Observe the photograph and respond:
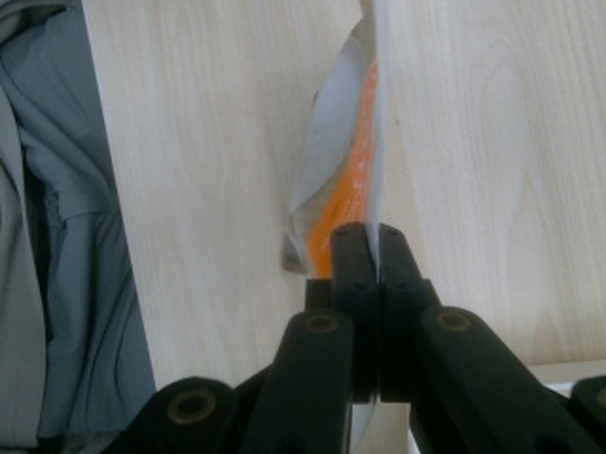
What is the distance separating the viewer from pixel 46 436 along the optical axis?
0.363m

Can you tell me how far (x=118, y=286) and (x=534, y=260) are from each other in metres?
0.316

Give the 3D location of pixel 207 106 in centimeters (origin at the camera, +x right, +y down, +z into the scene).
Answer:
(-6.2, -7.8, 27.1)

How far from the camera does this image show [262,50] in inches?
10.48

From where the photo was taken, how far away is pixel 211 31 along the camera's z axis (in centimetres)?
27.1

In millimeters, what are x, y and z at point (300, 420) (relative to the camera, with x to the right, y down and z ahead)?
(0, 24, 50)

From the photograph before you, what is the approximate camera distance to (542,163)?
24.3cm

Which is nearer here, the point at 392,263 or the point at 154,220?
the point at 392,263

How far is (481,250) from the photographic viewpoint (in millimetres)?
248

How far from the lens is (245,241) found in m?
0.269

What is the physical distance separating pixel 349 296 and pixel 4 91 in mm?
382

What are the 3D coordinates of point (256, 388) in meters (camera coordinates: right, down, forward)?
(-0.007, 0.026, 0.066)

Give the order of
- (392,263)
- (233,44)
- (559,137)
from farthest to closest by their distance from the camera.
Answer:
(233,44) → (559,137) → (392,263)

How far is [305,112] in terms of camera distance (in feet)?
0.866

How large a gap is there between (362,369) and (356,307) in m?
0.012

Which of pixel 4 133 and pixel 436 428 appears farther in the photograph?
pixel 4 133

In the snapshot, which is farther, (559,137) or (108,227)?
(108,227)

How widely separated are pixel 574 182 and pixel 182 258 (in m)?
0.251

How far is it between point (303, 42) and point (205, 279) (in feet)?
0.543

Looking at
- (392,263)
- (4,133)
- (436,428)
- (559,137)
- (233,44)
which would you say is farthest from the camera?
(4,133)

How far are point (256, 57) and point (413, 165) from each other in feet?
0.402

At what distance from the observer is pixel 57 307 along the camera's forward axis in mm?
328

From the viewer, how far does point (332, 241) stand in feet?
0.340
